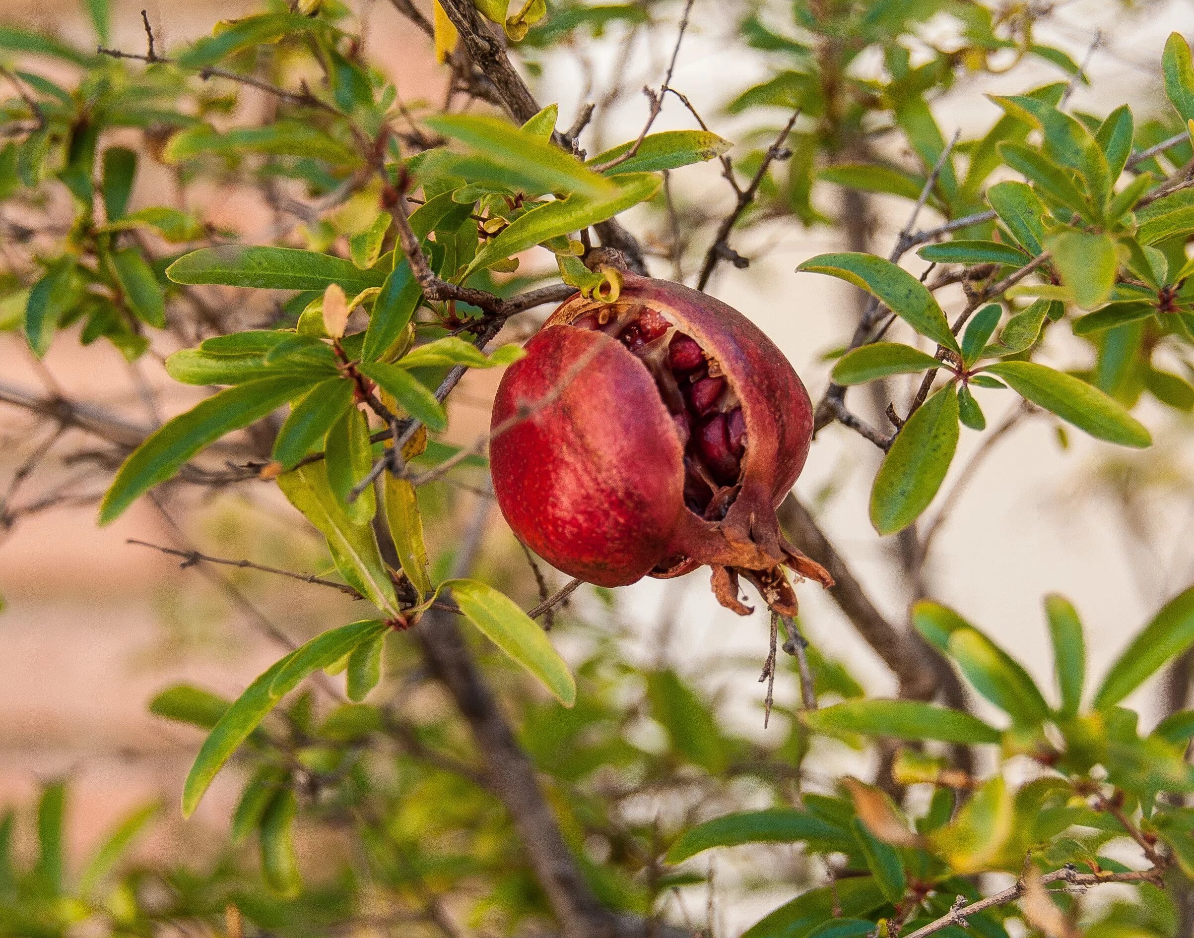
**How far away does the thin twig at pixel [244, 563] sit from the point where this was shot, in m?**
Approx. 0.398 m.

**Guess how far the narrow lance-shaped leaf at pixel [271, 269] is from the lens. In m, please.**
Approx. 0.365 m.

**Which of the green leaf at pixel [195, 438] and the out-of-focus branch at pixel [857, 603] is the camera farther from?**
The out-of-focus branch.

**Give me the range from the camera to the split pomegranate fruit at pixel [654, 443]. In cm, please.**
Approx. 34.1 cm.

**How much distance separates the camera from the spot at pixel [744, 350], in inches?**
Approx. 13.9 in.

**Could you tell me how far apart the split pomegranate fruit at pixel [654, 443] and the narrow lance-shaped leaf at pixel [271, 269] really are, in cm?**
Approx. 10.2 cm.

